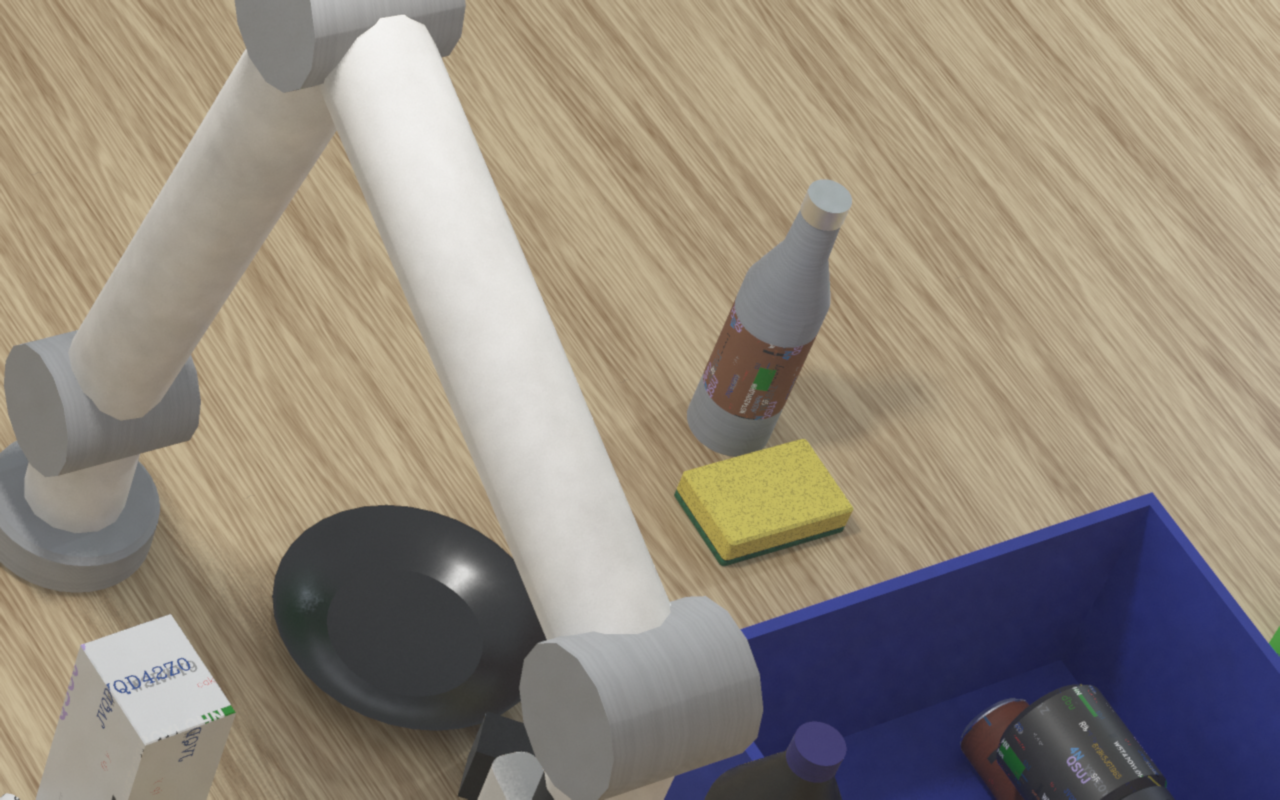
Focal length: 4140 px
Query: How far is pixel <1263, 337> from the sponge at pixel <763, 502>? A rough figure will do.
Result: approximately 0.5 m
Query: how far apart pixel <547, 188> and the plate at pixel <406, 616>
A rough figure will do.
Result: approximately 0.4 m
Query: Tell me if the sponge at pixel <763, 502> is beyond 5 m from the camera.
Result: nope
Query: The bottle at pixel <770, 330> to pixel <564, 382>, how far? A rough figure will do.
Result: approximately 0.7 m
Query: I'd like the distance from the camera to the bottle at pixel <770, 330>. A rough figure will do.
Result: approximately 2.7 m
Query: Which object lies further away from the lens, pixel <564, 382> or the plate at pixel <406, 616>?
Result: the plate at pixel <406, 616>
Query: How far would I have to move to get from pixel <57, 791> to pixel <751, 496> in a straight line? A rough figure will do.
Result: approximately 0.6 m
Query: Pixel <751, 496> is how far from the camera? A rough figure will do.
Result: approximately 2.8 m
